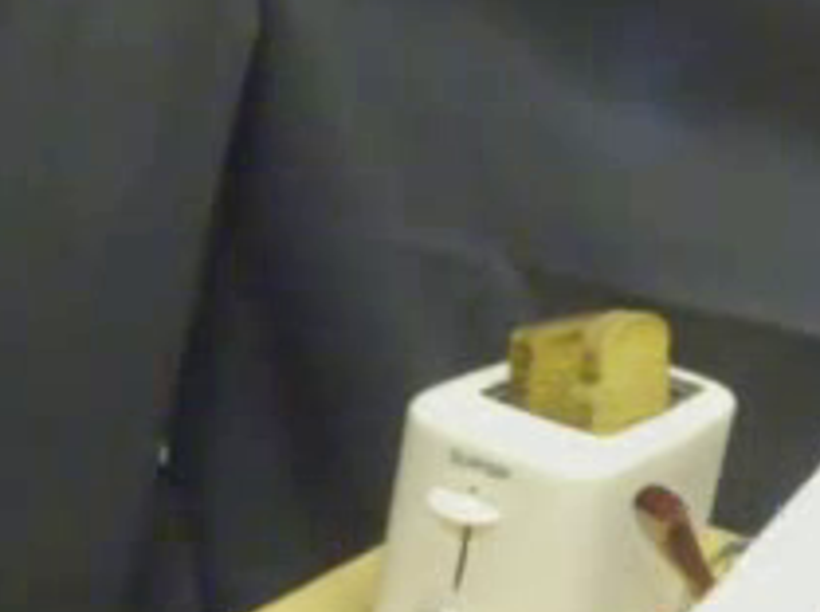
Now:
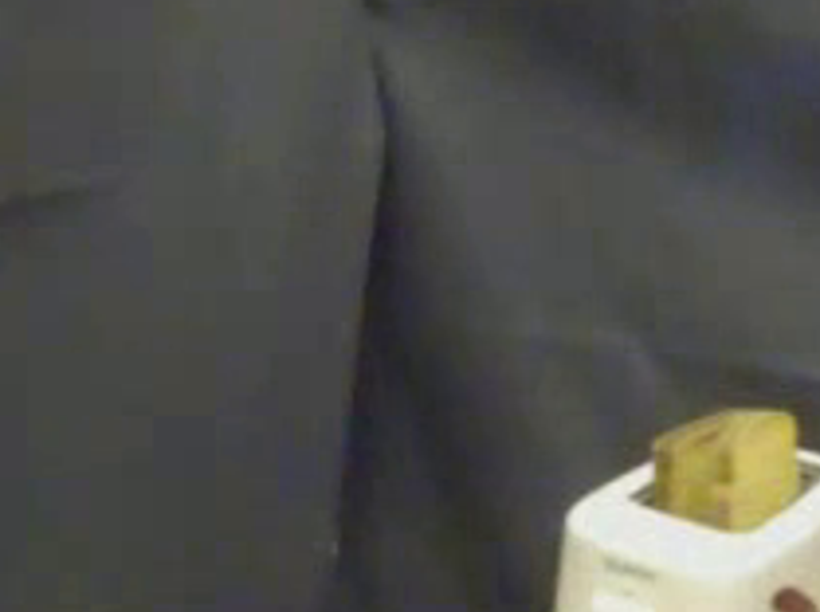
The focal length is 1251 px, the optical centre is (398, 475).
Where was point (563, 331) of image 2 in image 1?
[425, 236]
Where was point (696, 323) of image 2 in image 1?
[567, 238]
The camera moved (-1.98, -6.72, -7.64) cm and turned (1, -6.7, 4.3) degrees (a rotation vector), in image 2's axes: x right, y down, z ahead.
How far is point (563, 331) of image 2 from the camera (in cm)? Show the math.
Same point in image 1: (425, 236)
Lens distortion: too large to triangulate
Depth by eye ≈ 117.0 cm
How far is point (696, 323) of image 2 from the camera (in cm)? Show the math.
Same point in image 1: (567, 238)
Lens distortion: too large to triangulate
Depth by eye ≈ 110.8 cm
